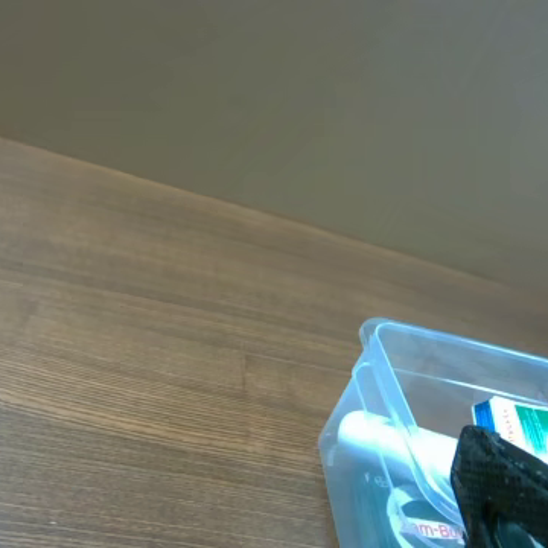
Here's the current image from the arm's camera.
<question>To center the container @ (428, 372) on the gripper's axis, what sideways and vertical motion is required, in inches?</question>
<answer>5 right and 5 down</answer>
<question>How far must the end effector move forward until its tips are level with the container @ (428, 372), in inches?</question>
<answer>7</answer>
